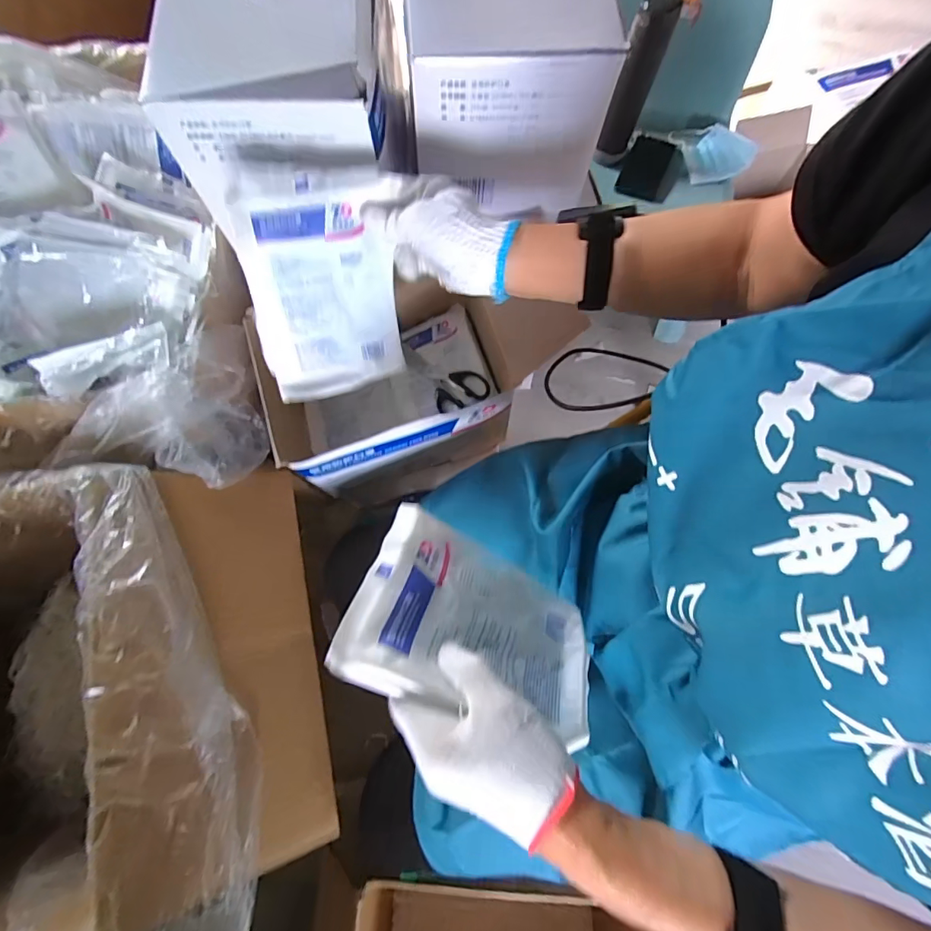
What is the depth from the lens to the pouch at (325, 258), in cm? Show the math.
Edges: (307, 145), (307, 401)
Actual span across the line of sight ≈ 24.1 cm
Apparent span = 401 - 145 = 256 px
Focal length ≈ 470 px
Distance = focal length · actual span / apparent span = 470 · 24.1 / 256 = 44.2 cm
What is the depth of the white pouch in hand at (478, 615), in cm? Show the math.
Edges: (344, 613), (589, 738)
Actual span across the line of sight ≈ 20.3 cm
Apparent span = √((589 - 344)² + (738 - 613)²) = 275 px
Distance = focal length · actual span / apparent span = 470 · 20.3 / 275 = 34.7 cm
